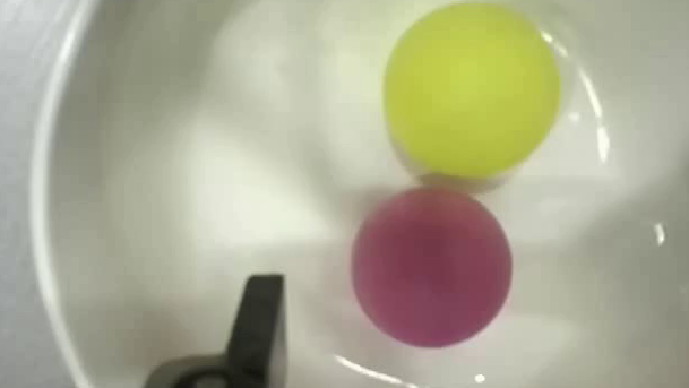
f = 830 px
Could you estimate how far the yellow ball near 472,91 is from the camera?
17.3 cm, roughly.
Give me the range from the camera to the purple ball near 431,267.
19.8 cm.
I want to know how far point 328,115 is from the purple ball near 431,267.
My estimate is 4.5 cm.
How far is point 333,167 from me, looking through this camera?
Looks like 21.2 cm.
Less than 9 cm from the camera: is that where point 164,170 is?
Nope.
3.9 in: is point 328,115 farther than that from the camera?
Yep.
